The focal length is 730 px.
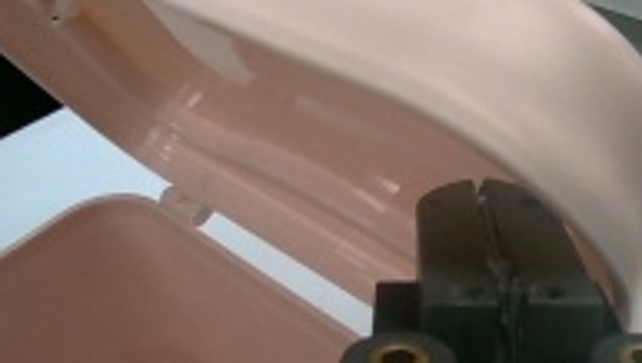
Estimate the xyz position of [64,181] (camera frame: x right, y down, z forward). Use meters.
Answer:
(-0.168, 0.000, 0.508)

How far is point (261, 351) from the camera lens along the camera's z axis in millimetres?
299

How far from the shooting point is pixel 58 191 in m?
0.50

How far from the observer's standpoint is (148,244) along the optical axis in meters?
0.30

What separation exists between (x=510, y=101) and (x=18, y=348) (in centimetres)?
27.3

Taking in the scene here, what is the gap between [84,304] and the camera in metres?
0.31

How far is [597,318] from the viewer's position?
0.245ft

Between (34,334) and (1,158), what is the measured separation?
26.8cm

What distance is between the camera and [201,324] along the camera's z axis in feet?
1.08

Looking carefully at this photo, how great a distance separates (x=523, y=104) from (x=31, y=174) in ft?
1.61

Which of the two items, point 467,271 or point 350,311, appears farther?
point 350,311

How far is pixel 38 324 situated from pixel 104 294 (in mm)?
28

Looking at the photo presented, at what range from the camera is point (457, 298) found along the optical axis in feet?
0.26

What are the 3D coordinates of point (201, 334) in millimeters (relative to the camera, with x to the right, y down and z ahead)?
(-53, 70, 337)

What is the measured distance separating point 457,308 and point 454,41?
29 millimetres

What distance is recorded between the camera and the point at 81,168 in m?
0.52

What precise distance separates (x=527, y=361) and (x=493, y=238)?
0.02 m

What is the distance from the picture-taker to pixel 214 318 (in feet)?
1.03

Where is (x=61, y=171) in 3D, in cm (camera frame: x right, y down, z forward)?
(-17.3, -0.6, 51.7)
